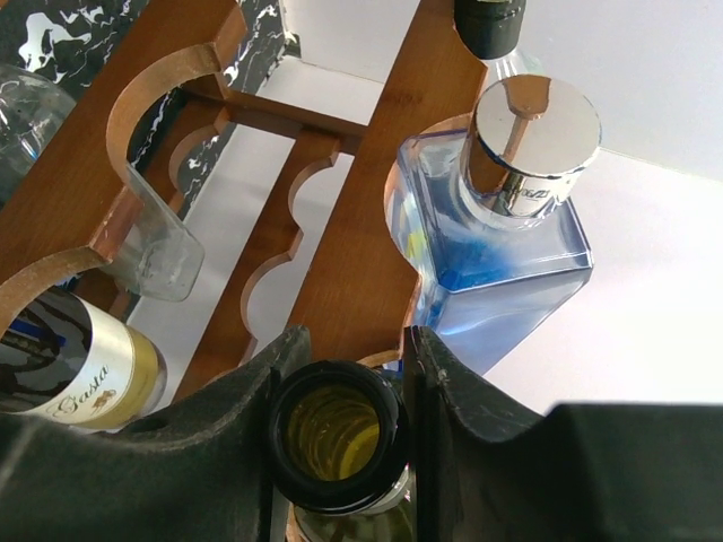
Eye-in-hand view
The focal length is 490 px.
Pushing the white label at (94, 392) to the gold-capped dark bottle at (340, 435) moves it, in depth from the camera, closer
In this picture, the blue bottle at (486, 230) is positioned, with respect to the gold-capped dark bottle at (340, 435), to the right.
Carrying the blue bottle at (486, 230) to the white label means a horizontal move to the left in the frame.
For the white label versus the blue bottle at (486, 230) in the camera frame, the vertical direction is down.
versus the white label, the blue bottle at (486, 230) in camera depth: closer
